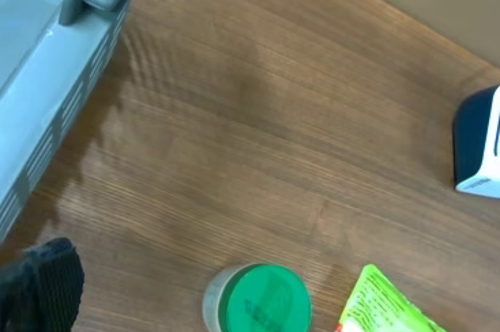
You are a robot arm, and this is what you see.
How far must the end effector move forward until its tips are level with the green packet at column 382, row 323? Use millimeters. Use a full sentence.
In the pointing direction, the distance still to close between the jaws and the green packet at column 382, row 323 is 211 millimeters.

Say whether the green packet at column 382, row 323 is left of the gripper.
nope

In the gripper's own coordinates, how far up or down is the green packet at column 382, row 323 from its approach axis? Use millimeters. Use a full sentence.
The up/down offset of the green packet at column 382, row 323 from the tool axis, in the gripper's own frame, is 294 millimeters down.

